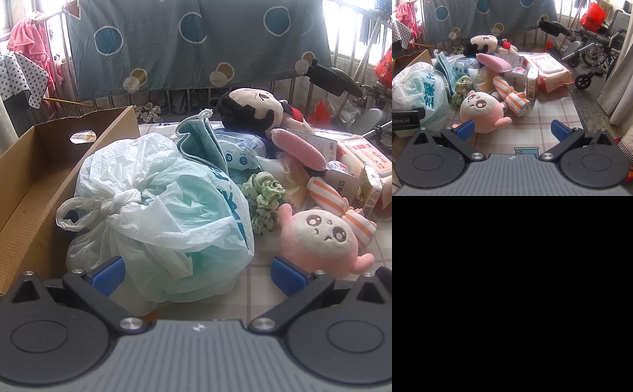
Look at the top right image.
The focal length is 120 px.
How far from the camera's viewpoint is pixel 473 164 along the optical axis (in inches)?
1.98

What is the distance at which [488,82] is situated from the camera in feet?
1.083

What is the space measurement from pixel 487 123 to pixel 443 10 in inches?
67.33

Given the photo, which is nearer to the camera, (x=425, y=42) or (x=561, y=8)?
(x=561, y=8)

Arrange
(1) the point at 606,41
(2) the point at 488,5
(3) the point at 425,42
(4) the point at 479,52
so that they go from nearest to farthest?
(4) the point at 479,52 < (1) the point at 606,41 < (2) the point at 488,5 < (3) the point at 425,42

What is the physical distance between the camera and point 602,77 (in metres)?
1.305

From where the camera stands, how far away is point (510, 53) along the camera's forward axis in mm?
463

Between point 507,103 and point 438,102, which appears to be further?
point 507,103

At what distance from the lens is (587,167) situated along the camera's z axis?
0.141ft

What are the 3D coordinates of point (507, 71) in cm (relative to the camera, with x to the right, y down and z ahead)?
(-1.3, -7.5, 33.5)

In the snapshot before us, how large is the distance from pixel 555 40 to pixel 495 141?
1.571m

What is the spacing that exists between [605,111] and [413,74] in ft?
4.394

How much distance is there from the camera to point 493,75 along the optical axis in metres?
0.344

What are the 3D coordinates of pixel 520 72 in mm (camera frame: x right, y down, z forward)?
(24, -74, 346)

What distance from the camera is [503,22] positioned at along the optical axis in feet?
4.155

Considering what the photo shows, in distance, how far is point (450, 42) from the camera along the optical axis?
4.761 feet

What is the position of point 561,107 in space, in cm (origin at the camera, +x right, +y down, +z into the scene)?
(14.1, 2.8, 32.8)

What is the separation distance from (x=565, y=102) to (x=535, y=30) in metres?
1.416

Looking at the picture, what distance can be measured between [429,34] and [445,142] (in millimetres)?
1930

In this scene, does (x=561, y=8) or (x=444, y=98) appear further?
(x=561, y=8)

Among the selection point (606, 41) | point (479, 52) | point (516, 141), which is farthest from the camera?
point (606, 41)

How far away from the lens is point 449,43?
1.456 meters

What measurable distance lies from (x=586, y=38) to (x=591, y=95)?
2.166 ft
